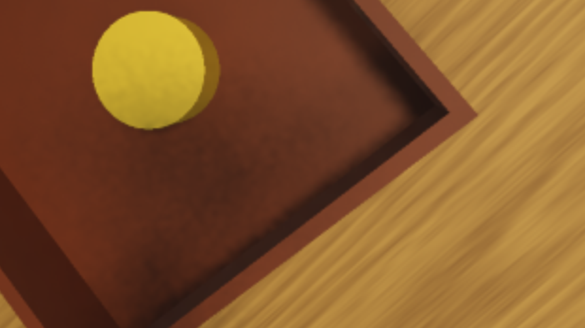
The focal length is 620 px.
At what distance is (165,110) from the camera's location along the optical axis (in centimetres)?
21.7

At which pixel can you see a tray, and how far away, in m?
(25, 17), 0.242 m

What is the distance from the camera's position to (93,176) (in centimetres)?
24.9

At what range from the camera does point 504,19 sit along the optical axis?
0.742 feet

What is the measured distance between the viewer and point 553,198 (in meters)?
0.234

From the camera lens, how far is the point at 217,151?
9.52 inches

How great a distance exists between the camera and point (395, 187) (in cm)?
23.9

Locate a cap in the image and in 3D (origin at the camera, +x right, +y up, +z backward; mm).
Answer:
(155, 70), at (-49, 33, -215)

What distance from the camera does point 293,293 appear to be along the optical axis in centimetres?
25.0
